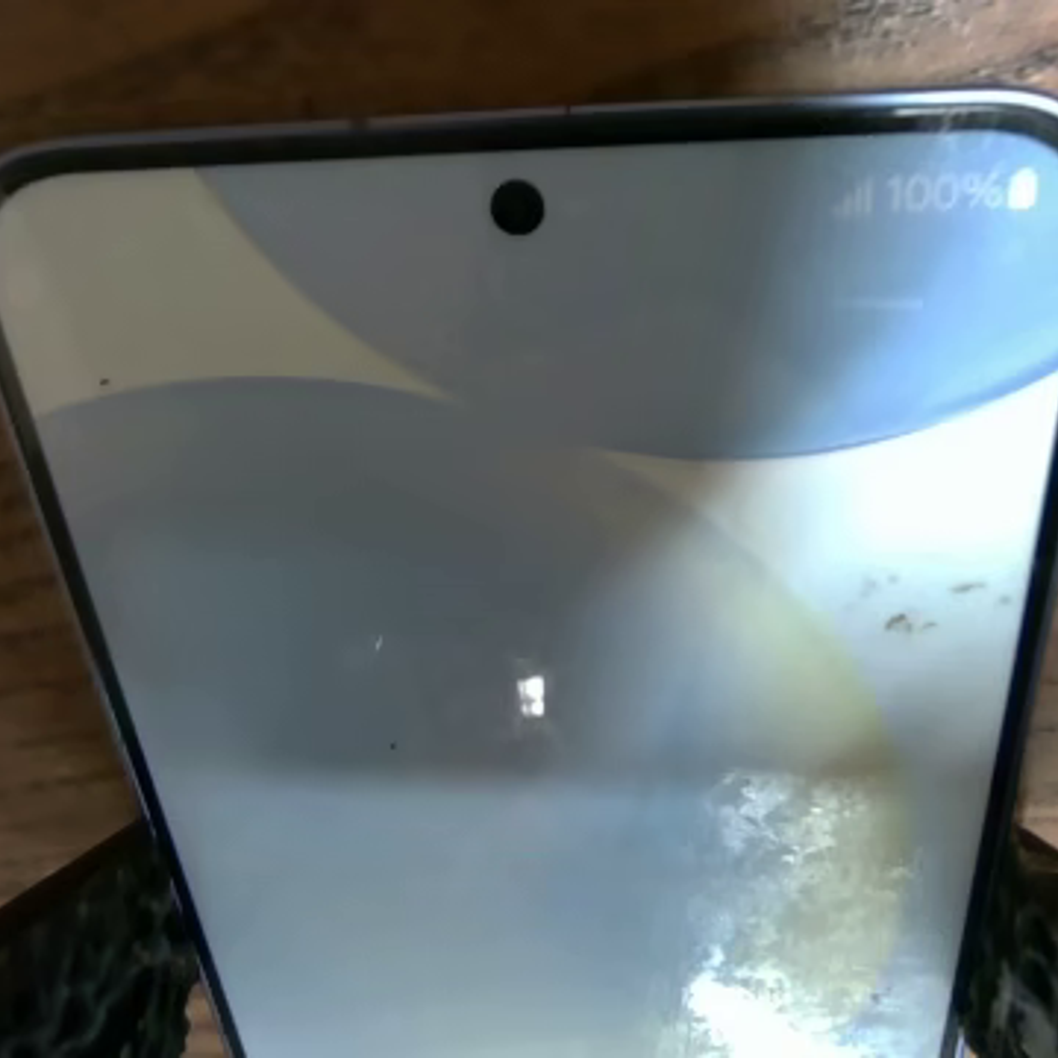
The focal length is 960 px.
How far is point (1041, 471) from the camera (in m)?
0.068
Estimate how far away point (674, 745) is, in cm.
7.9
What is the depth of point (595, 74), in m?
0.064
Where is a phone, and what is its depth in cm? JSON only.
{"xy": [551, 412], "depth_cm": 6.6}
